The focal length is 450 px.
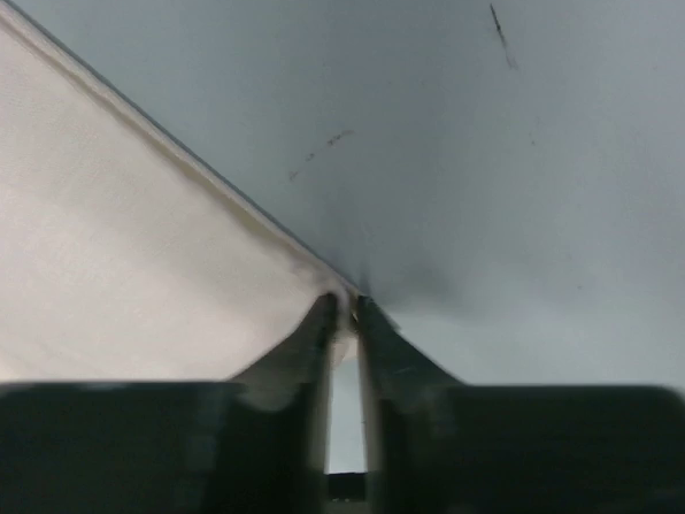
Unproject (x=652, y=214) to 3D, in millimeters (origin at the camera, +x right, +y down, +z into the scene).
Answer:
(70, -10, 99)

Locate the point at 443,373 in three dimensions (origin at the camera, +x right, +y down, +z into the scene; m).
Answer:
(0.019, 0.022, 0.085)

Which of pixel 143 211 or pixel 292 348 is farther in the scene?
pixel 143 211

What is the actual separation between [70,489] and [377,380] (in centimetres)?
5.7

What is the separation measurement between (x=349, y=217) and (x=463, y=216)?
31 millimetres

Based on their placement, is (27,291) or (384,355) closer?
(384,355)

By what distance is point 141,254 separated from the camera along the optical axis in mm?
165

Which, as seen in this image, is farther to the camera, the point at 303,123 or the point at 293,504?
the point at 303,123

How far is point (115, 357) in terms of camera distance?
24.9 centimetres

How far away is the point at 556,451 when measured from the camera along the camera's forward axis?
31mm

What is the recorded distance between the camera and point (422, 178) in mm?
108

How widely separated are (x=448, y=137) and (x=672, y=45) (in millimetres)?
42

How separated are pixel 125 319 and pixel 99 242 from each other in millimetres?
55

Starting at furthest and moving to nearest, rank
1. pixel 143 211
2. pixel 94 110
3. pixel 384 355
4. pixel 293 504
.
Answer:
pixel 143 211 → pixel 94 110 → pixel 384 355 → pixel 293 504

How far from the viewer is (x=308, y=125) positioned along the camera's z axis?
0.106 meters

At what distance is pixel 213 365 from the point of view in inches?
8.70

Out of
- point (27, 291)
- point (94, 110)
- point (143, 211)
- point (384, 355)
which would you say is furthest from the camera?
point (27, 291)

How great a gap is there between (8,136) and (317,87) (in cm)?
10.4

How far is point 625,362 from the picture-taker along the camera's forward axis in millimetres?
139

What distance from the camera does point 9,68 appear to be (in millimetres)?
117

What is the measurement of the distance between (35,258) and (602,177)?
0.210 meters

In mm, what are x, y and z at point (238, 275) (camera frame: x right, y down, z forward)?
(-36, 6, 158)

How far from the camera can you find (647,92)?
8.1 cm
